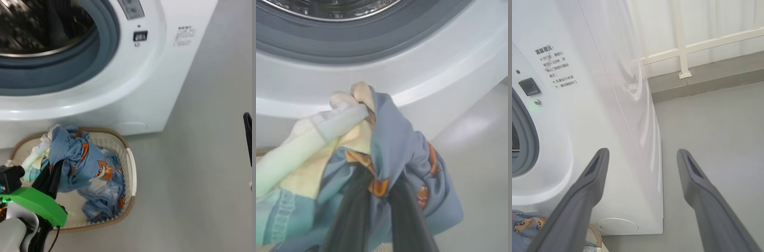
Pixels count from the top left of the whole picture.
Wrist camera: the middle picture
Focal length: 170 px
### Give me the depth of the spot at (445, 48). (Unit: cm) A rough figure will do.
23

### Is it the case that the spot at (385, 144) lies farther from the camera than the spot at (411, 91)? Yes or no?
no

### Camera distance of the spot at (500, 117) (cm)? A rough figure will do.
110

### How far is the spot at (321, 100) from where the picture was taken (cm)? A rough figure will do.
25

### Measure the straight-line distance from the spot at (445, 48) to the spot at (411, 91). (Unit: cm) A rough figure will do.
7

